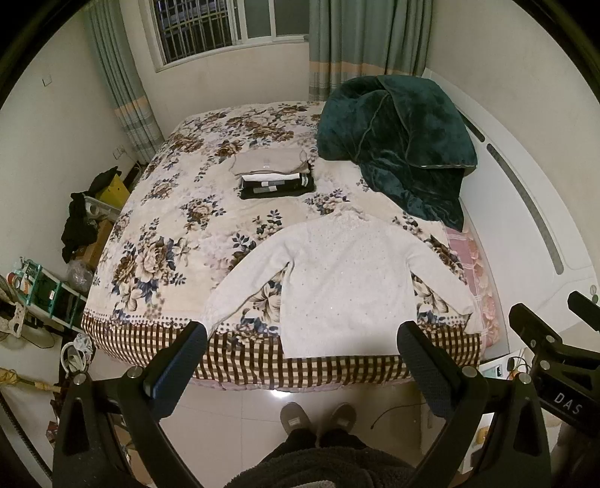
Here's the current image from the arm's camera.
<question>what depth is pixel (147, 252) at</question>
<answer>~86.9 cm.</answer>
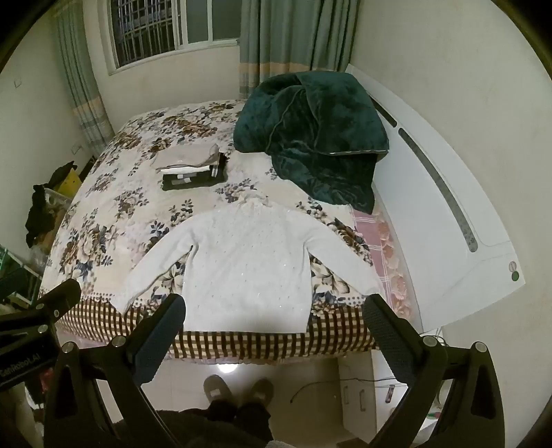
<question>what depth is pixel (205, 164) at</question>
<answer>~88.5 cm.</answer>
